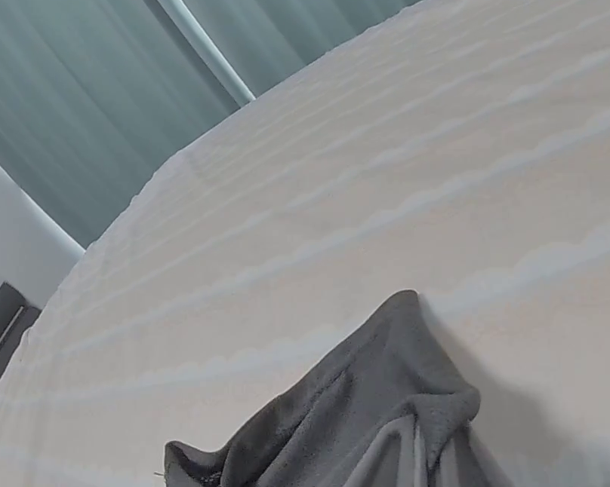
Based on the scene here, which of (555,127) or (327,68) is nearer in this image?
(555,127)

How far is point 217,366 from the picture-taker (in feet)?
0.797

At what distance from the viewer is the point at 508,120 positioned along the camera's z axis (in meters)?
0.215

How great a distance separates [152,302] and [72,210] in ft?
7.176

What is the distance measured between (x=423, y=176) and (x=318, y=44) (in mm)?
1230

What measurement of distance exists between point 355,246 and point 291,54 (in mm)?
1296

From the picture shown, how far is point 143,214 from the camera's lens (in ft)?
2.846

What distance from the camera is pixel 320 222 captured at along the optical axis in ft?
0.928

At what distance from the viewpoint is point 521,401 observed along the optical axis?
0.347ft

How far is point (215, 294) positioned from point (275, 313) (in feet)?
0.307

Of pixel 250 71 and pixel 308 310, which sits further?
pixel 250 71

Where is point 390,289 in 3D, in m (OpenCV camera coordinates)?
(0.040, 0.023, 0.184)

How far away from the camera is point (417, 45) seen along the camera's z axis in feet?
1.594

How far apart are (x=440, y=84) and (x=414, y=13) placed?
490 millimetres

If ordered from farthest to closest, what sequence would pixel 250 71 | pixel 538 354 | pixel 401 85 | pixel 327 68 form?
1. pixel 250 71
2. pixel 327 68
3. pixel 401 85
4. pixel 538 354

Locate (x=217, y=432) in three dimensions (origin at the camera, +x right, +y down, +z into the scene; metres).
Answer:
(-0.049, 0.097, 0.199)

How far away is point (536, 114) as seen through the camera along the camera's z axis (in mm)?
200

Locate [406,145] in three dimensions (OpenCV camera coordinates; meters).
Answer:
(0.074, -0.074, 0.281)

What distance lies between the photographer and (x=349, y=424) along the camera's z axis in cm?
14.0

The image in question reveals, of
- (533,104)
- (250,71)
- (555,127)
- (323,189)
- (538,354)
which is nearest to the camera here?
(538,354)

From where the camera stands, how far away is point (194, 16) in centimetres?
132.6

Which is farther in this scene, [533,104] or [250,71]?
[250,71]
